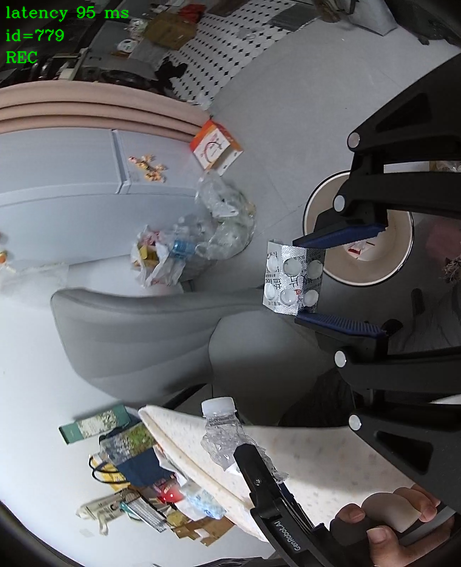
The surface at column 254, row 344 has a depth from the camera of 57.9 centimeters.
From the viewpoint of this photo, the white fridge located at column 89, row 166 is 55.7 centimeters away.
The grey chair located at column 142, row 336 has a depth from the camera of 48.6 centimeters.
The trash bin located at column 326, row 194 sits 42.4 centimeters from the camera.
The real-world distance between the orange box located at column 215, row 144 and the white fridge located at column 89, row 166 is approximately 61.9 centimeters.
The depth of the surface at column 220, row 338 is 66.4 centimeters.
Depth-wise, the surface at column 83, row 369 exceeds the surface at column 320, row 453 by 30.7 centimeters.
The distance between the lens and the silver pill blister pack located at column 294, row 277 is 12.0 centimeters.
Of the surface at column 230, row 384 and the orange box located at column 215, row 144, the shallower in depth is the surface at column 230, row 384.
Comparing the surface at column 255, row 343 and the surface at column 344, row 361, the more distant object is the surface at column 255, row 343.
